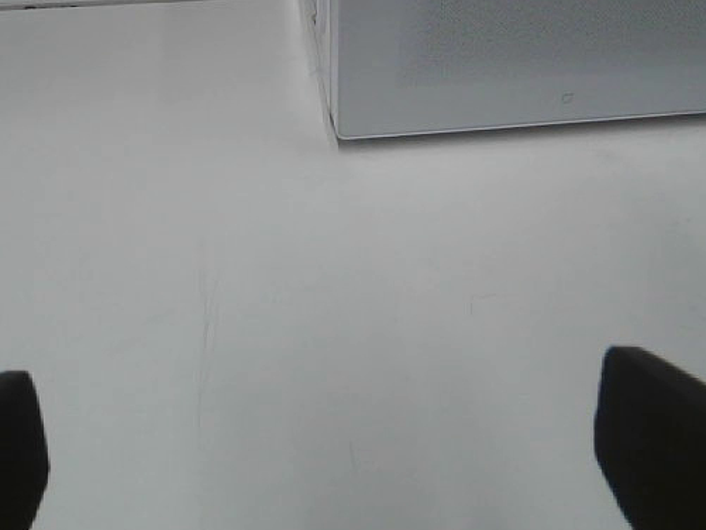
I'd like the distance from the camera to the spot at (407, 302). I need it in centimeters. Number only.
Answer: 45.2
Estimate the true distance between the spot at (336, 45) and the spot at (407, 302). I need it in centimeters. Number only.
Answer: 18.0
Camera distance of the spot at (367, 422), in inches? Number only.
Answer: 15.7
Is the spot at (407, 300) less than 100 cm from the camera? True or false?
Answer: True
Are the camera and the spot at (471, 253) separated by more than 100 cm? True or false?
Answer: False
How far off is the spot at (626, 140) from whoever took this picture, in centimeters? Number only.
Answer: 55.3
